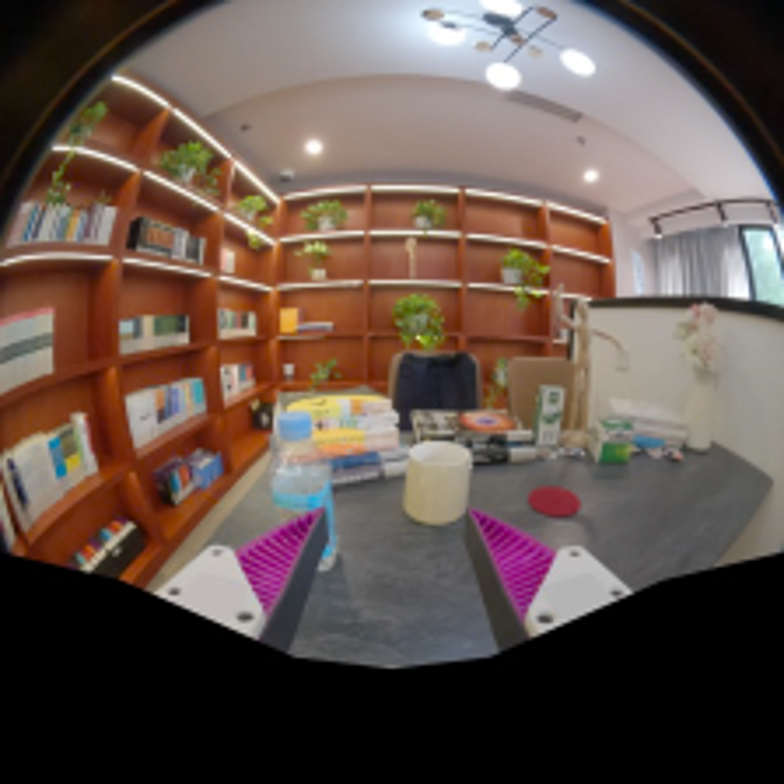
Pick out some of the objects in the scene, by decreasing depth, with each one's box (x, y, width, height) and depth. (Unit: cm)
- green potted plant: [312, 357, 31, 35], 265.3 cm
- green potted plant: [392, 294, 52, 56], 238.2 cm
- green potted plant: [294, 242, 38, 38], 237.3 cm
- green potted plant: [413, 200, 31, 34], 226.6 cm
- green potted plant: [301, 200, 45, 31], 225.4 cm
- black office chair: [388, 350, 95, 80], 120.7 cm
- green white carton: [532, 385, 32, 63], 58.7 cm
- red round coaster: [528, 486, 53, 32], 39.3 cm
- clear plastic bottle: [270, 413, 66, 157], 24.0 cm

